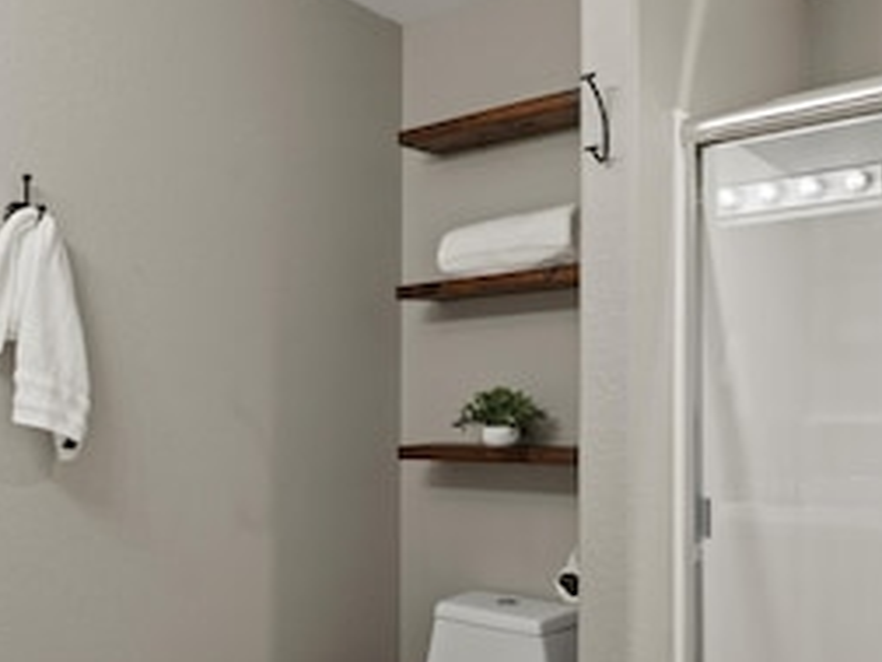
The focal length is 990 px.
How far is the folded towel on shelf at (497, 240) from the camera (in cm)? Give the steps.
Edges: (435, 260), (576, 232)
Actual size ≈ 34.4 cm
Size in the image = √((576 − 435)² + (260 − 232)²) = 144 px
Depth = focal length × actual size / size in the image = 990 × 34.4 / 144 = 236.5 cm
